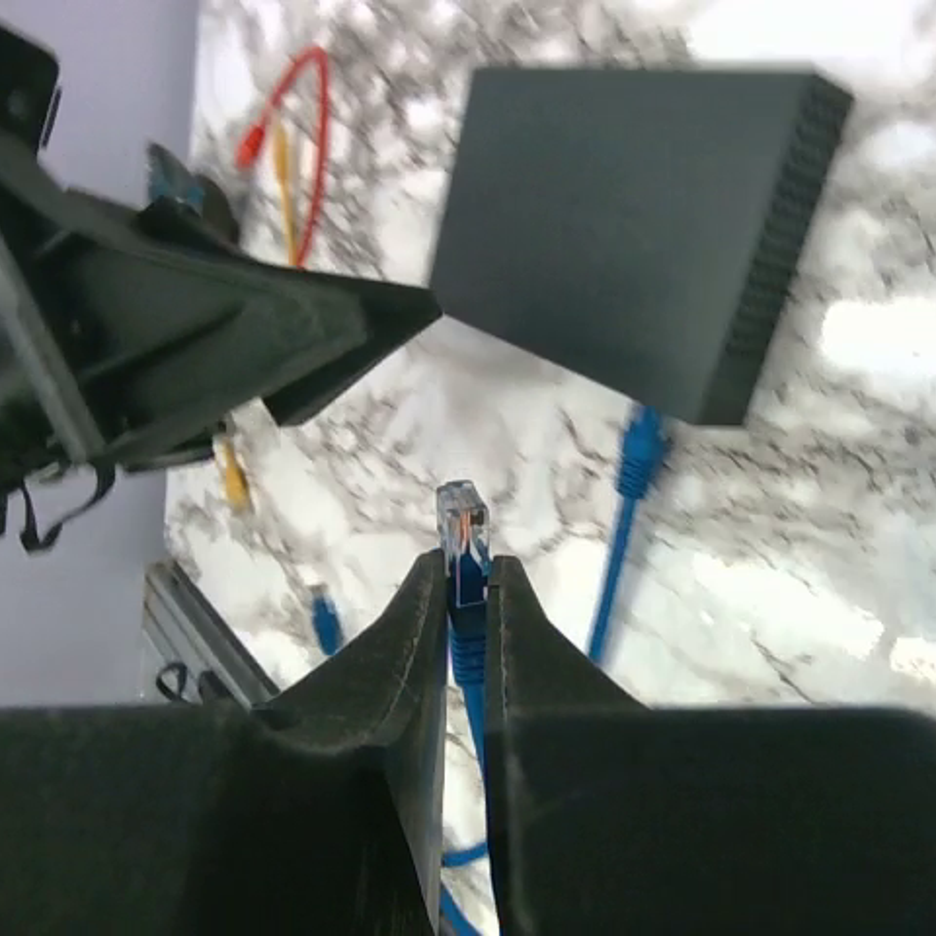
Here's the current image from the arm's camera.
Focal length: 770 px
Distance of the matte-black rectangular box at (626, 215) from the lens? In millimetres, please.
243mm.
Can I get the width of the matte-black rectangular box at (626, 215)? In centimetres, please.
9.6cm.
